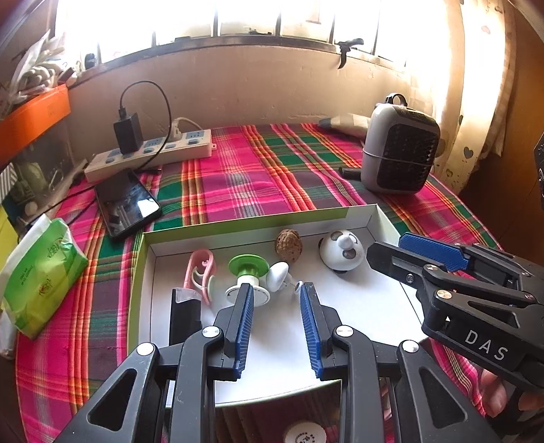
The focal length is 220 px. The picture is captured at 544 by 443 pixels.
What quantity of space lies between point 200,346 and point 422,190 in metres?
0.407

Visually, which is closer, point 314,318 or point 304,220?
point 314,318

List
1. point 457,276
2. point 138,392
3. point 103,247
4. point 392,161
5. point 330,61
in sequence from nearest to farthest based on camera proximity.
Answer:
point 138,392 → point 457,276 → point 103,247 → point 392,161 → point 330,61

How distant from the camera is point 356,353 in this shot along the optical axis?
0.062 m

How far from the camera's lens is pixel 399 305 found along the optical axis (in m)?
0.171

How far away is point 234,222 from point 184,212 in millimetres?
87

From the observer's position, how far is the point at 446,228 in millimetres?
258

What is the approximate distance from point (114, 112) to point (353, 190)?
0.527 m

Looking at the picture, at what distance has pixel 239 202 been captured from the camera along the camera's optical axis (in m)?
0.262

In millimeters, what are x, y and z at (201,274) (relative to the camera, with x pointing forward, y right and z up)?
(175, -59, -44)

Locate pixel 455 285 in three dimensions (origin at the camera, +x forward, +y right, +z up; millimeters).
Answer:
(71, 83, -27)

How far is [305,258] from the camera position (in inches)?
8.20

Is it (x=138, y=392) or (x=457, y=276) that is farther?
(x=457, y=276)

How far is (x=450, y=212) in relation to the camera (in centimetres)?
28.9

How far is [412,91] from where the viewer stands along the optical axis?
0.396 metres

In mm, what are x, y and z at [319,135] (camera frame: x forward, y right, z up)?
(453, 103, 192)

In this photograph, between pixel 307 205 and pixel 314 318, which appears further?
pixel 307 205

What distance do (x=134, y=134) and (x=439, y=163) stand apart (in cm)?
63.4

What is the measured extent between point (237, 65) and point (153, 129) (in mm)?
240

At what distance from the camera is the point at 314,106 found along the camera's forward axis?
51.0 centimetres

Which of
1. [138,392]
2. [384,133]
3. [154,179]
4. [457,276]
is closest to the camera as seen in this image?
[138,392]

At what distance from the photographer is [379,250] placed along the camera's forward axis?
0.123 metres

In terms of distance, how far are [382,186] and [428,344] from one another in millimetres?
215
